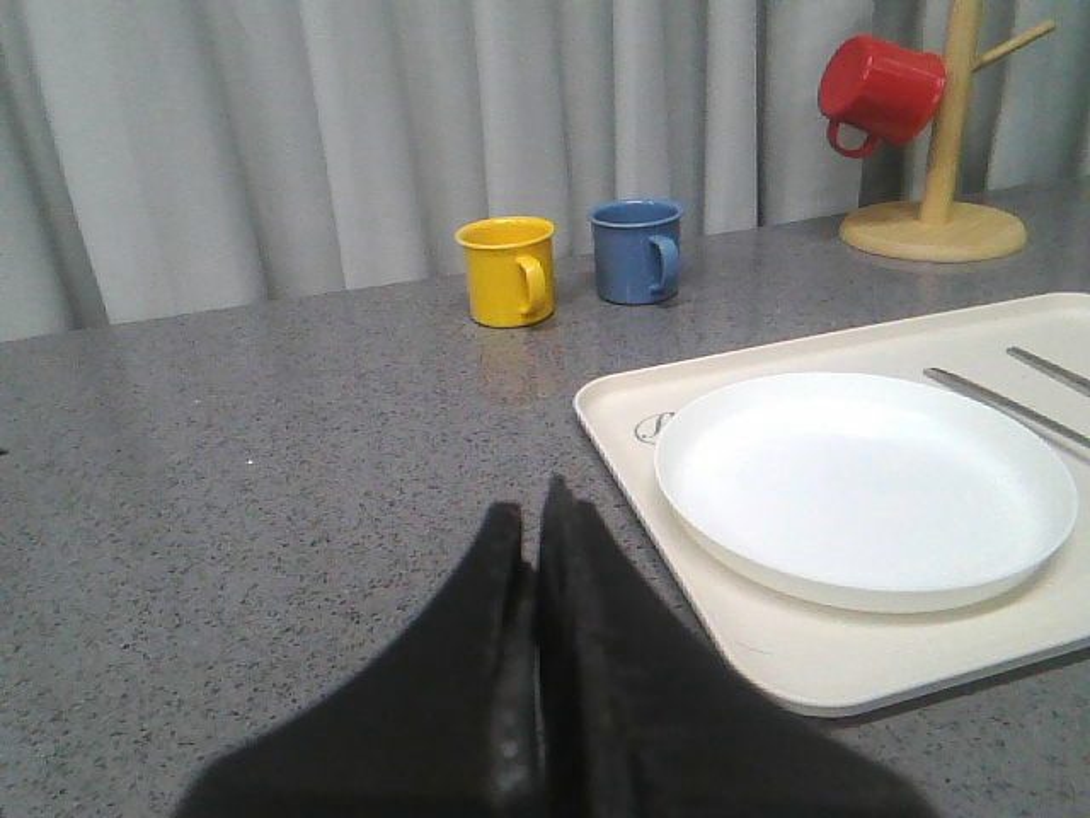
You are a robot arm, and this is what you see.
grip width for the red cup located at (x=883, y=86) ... 9.1 centimetres.
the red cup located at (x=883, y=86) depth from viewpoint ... 65.0 centimetres.
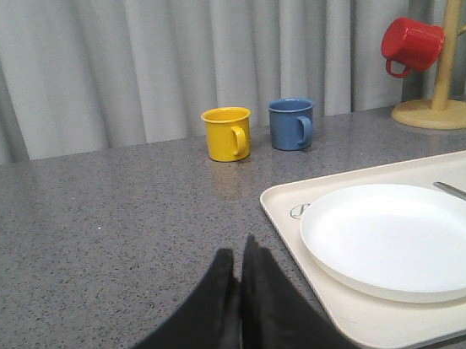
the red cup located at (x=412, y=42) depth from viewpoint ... 65.0 centimetres.
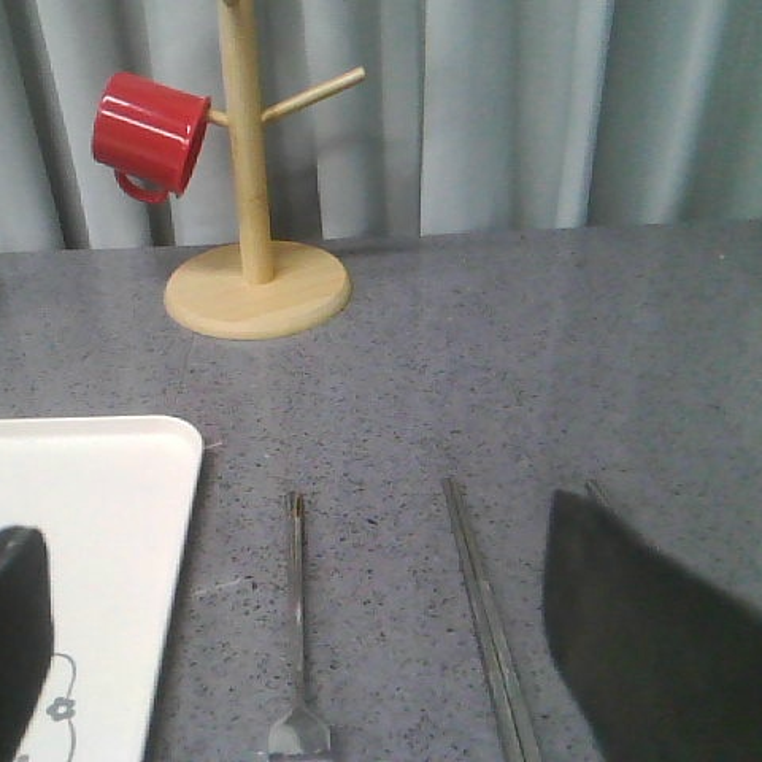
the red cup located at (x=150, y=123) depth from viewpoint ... 52.6 centimetres.
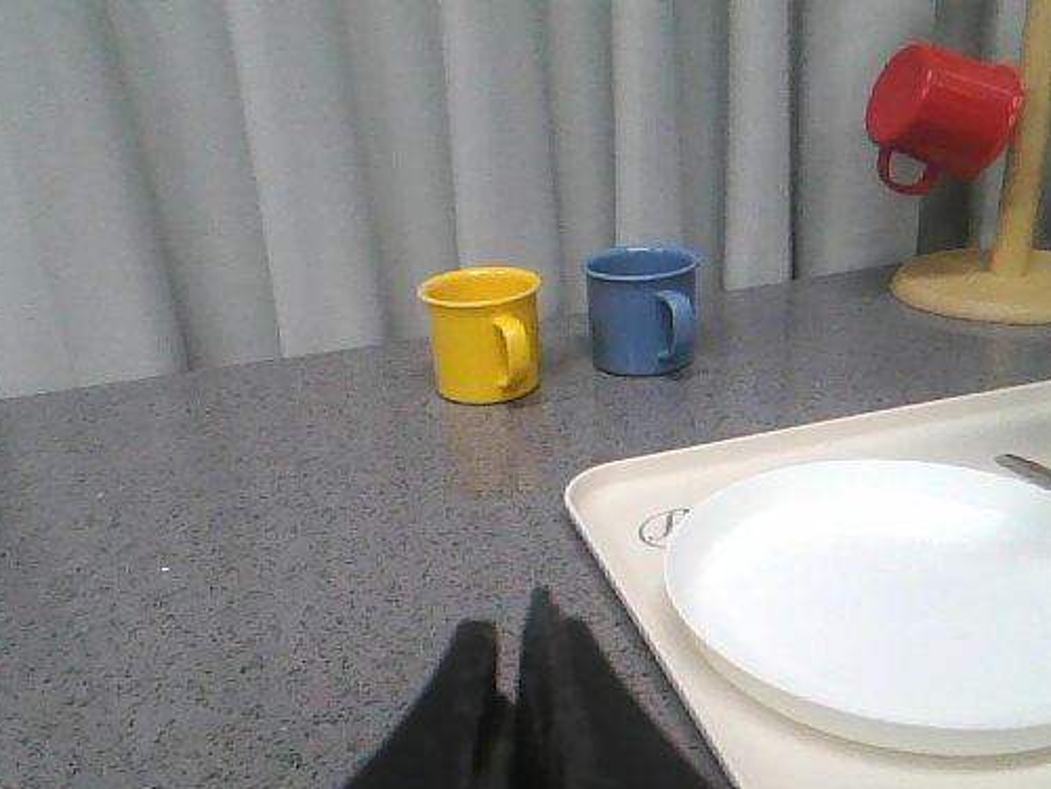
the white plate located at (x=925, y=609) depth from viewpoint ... 40.5 centimetres.
